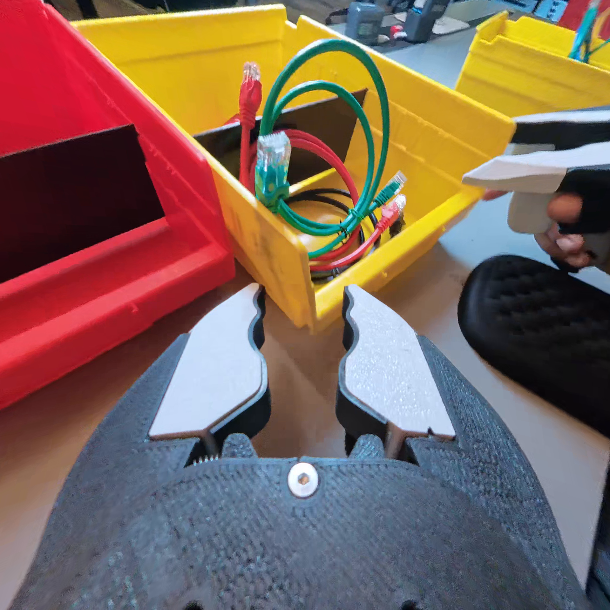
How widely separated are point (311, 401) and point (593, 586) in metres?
0.179

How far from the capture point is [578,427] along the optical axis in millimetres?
184

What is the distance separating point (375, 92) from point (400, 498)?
315 mm

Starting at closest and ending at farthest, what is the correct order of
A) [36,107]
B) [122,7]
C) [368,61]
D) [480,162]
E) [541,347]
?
[368,61] → [541,347] → [480,162] → [36,107] → [122,7]

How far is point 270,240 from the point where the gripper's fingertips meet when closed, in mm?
32

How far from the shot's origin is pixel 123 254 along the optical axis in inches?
8.48

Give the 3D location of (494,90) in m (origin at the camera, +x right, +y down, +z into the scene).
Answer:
(0.318, -0.360, 0.429)

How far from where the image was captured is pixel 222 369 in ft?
0.257

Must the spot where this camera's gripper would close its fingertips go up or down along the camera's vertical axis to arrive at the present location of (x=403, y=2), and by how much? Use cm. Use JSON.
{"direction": "up", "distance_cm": 387.2}

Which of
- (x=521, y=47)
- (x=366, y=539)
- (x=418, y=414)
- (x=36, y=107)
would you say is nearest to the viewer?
(x=366, y=539)

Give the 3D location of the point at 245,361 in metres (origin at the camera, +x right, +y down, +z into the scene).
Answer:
(-0.019, 0.018, 0.081)

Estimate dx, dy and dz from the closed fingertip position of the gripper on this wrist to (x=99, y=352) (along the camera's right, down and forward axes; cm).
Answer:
(-12.2, 3.7, 0.8)

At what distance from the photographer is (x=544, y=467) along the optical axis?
0.168m

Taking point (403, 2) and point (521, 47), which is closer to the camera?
point (521, 47)

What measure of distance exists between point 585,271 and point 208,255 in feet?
1.187

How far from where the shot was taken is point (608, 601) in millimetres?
133

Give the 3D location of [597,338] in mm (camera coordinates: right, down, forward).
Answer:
(229, 26, 200)

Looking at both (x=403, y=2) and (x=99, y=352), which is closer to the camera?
(x=99, y=352)

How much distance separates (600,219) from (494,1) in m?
1.597

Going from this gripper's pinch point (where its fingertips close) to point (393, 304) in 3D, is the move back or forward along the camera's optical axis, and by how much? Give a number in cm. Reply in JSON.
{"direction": "forward", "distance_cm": 7.7}

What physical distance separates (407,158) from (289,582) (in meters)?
0.305

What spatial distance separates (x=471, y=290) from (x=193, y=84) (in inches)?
13.40

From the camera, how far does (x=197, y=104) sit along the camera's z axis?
276 mm

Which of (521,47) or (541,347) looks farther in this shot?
(521,47)

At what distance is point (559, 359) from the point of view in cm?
18.7

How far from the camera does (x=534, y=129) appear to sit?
0.197 meters

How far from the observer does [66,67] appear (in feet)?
0.797
